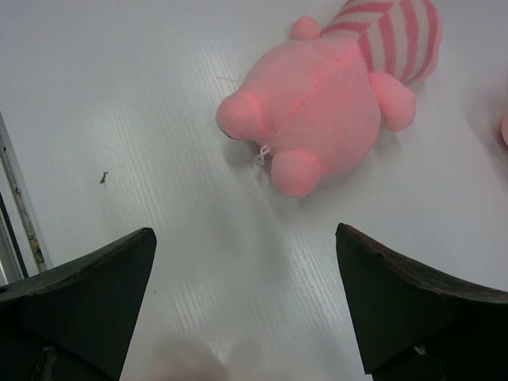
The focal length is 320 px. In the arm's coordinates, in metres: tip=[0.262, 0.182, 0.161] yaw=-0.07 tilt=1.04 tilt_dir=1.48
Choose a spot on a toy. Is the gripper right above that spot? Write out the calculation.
Toy: at (313, 101)
Spot straight below the gripper: (247, 239)
Gap right in the image ≈ 0.048 m
Gap up in the image ≈ 0.094 m
Image right, in the arm's axes = (cos(yaw), sin(yaw)) = (cos(-0.07), sin(-0.07)) = (0.998, -0.070)
Image up, in the arm's axes = (-sin(yaw), cos(yaw)) = (0.070, 0.998)
Move = gap right * image right + gap up * image up = 0.048 * (0.998, -0.070) + 0.094 * (0.070, 0.998) = (0.054, 0.090) m
Target = tip + move = (0.262, 0.182) + (0.054, 0.090) = (0.316, 0.272) m
Distance to move = sqrt(0.054^2 + 0.090^2) = 0.105 m
Lined up (within 0.02 m)? 0.105 >= 0.02, so no
